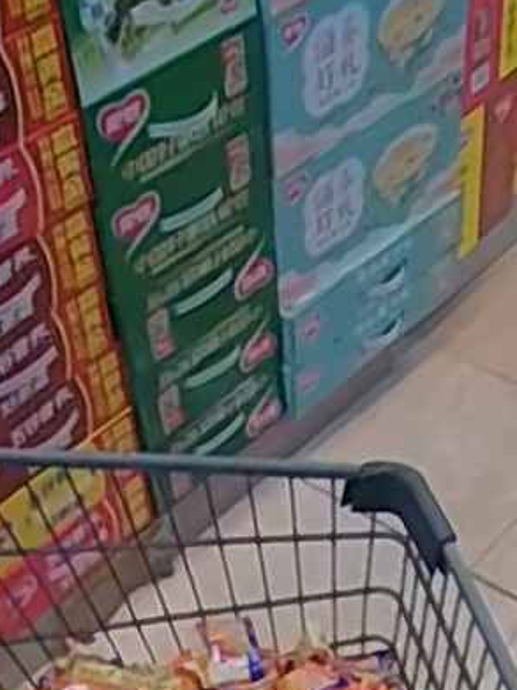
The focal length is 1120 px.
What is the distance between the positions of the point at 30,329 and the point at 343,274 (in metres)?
0.60

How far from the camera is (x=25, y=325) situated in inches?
49.26

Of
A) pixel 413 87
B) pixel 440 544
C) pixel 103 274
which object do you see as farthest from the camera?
pixel 413 87

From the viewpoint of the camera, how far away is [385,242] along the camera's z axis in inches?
70.12

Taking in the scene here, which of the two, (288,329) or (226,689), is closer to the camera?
(226,689)

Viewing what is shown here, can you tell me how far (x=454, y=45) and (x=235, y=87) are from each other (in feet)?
1.69

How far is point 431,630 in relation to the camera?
0.85 m

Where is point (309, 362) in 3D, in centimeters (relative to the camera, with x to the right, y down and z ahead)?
(7.8, 2.7, 169.7)

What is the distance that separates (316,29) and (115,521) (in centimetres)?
70.3

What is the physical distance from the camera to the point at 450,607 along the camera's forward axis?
31.32 inches

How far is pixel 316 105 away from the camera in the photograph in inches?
60.45

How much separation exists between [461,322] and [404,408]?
33.5 cm

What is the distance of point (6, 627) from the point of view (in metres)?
1.38

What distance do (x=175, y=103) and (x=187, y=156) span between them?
7.4 centimetres

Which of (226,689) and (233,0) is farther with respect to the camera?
(233,0)

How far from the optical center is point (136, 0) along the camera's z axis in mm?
1238

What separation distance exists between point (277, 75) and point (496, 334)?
2.922ft

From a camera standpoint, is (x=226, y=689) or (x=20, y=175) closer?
(x=226, y=689)

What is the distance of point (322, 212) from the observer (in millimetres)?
1631

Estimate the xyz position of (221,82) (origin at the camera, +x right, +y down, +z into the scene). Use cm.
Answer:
(-4.4, -31.1, 135.6)

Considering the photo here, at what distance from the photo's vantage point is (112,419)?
4.711 feet

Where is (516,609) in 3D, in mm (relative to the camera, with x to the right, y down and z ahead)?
(360, 369, 1543)

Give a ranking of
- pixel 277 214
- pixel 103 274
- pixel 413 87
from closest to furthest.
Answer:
pixel 103 274
pixel 277 214
pixel 413 87
